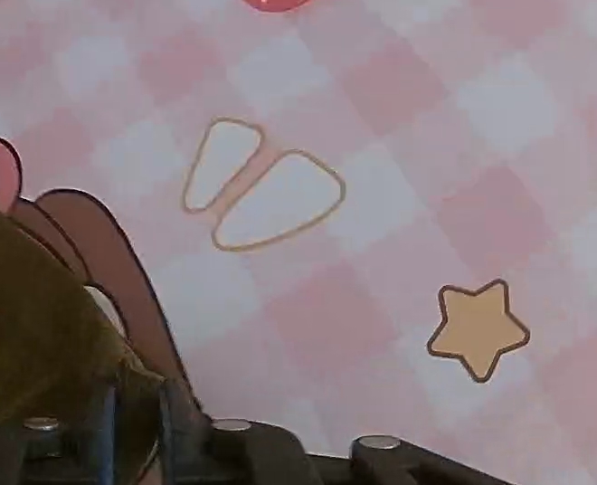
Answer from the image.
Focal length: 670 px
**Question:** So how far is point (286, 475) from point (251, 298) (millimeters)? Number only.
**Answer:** 101

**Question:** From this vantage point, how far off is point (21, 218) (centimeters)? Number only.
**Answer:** 21

